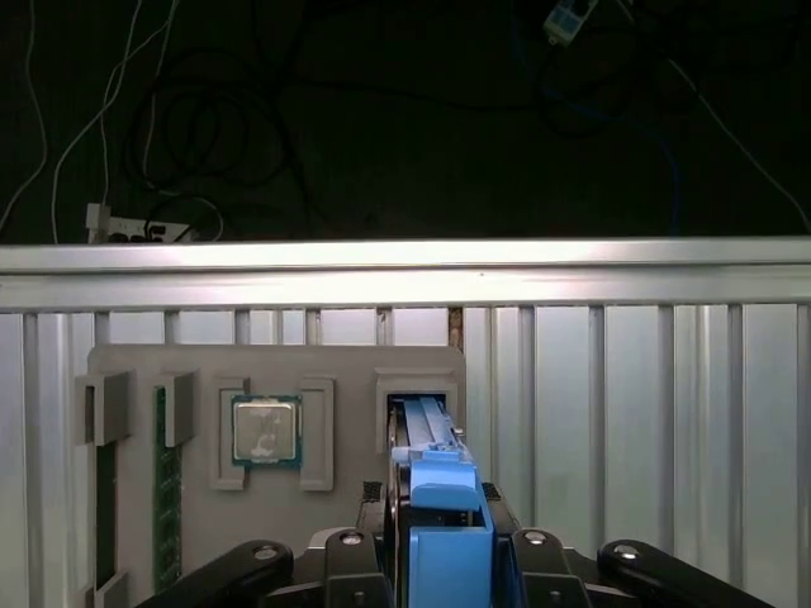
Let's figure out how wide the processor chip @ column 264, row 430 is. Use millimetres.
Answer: I'd say 36mm.
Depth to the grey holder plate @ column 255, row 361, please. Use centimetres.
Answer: Looks like 27.1cm.
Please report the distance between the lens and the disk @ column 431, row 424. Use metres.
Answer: Around 0.188m.
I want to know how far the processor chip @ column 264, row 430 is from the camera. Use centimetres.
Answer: Roughly 26.0cm.
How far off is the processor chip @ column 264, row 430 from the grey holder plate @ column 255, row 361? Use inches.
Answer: About 1.5in.
